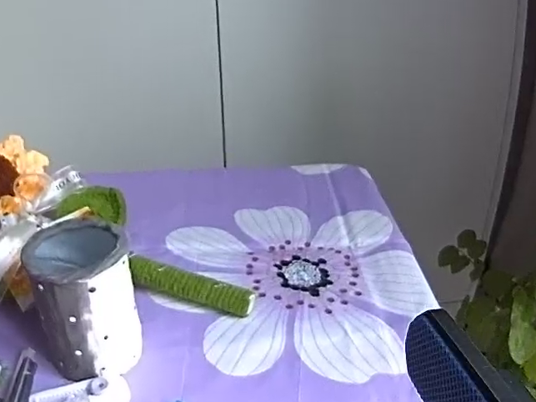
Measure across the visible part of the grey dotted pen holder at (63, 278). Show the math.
Real size ≈ 6.7 cm
Edges: (34, 306), (134, 291)
Apparent size = √((134 − 34)² + (306 − 291)²) = 101 px
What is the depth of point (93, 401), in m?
0.309
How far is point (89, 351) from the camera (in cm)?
32.4
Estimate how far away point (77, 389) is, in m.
0.318
